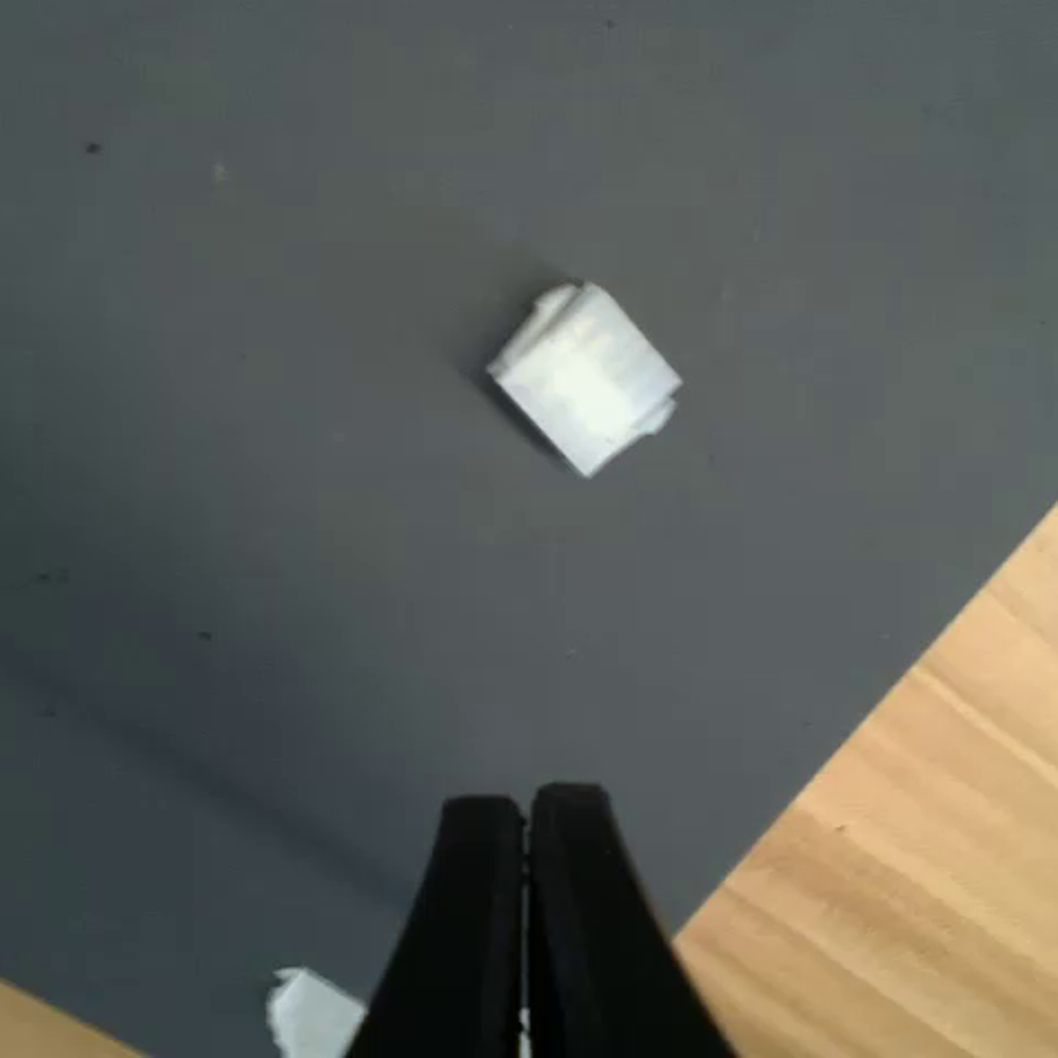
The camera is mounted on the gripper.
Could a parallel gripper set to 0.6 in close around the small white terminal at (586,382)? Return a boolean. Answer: False
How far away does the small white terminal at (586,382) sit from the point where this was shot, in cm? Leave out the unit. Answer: 23.4
